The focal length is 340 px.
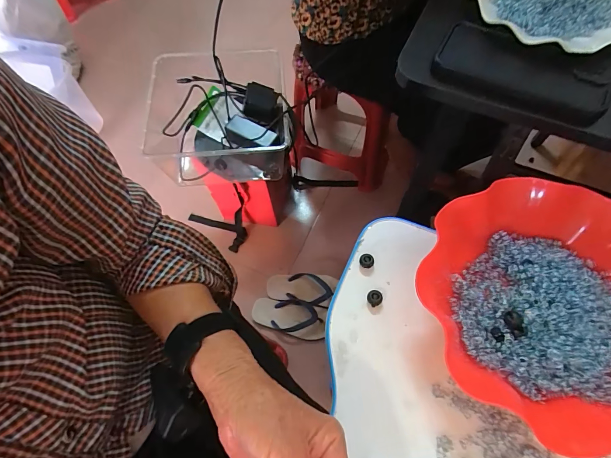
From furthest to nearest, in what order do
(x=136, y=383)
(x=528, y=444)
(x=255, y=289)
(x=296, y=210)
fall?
(x=296, y=210) → (x=255, y=289) → (x=136, y=383) → (x=528, y=444)

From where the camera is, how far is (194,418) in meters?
0.286

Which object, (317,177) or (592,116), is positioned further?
(317,177)

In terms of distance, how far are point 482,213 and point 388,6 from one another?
1.613 ft

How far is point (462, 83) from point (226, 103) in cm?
63.2

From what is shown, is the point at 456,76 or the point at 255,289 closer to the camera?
the point at 456,76

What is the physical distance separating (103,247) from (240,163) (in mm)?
563

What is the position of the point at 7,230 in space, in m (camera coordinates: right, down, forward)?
(-0.170, 0.001, 0.191)

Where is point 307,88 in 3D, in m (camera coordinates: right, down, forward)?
(0.006, -0.367, 0.876)

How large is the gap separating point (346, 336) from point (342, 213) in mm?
809

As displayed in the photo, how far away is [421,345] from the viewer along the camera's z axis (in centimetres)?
32.8

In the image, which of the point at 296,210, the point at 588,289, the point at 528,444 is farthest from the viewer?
the point at 296,210

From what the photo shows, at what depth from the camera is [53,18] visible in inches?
50.71

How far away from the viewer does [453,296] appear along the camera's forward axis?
1.100 feet

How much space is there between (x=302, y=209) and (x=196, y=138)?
42.6 cm

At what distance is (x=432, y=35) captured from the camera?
14.37 inches

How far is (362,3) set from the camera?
609 millimetres

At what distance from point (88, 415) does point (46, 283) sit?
0.122 m

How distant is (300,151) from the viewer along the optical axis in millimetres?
1117

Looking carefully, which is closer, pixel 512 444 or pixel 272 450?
pixel 272 450

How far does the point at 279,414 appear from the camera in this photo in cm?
23.4

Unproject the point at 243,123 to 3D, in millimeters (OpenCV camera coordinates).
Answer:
(-150, -253, 808)

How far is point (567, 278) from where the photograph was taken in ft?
1.064
